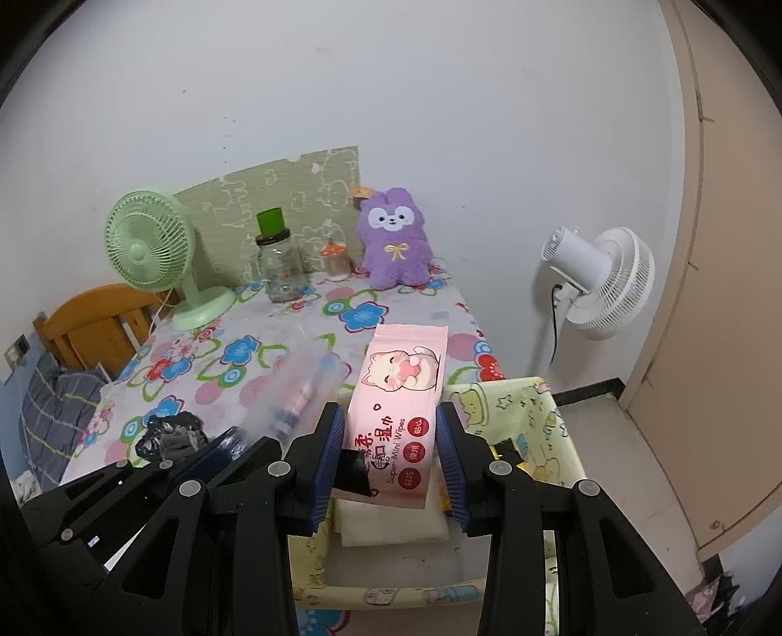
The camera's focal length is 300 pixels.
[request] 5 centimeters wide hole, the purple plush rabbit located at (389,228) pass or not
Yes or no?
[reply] no
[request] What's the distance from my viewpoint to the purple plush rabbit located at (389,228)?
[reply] 55.1 centimeters
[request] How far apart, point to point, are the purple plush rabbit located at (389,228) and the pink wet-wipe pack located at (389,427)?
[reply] 49.6 centimeters
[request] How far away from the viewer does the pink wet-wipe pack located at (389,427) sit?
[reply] 11.7 centimeters
